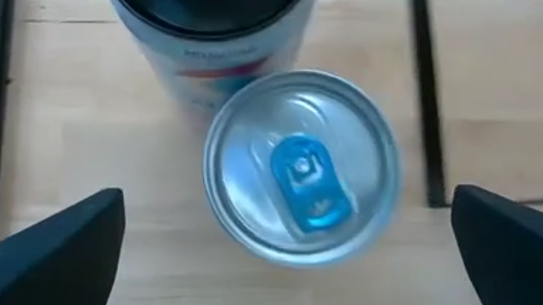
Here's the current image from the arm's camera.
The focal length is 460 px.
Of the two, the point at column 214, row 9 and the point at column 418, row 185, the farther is the point at column 418, row 185.
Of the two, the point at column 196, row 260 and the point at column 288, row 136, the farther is the point at column 196, row 260.
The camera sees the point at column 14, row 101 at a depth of 251 millimeters.
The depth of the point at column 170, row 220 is 248 millimeters.
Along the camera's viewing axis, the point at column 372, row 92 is 263 millimeters out.
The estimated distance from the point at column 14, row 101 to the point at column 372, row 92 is 203 millimeters.
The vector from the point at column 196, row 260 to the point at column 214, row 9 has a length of 172 millimeters.
